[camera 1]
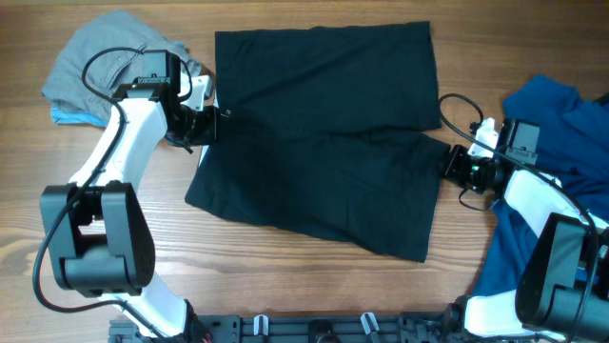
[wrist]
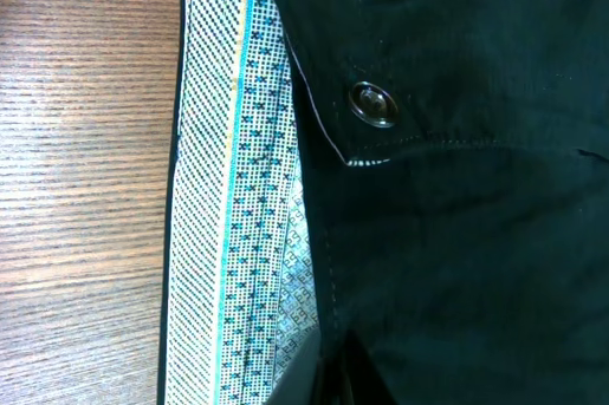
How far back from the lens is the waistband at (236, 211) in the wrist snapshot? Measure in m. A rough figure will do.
Roughly 0.15m
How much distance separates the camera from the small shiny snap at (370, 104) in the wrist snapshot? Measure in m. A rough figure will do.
Roughly 0.17m
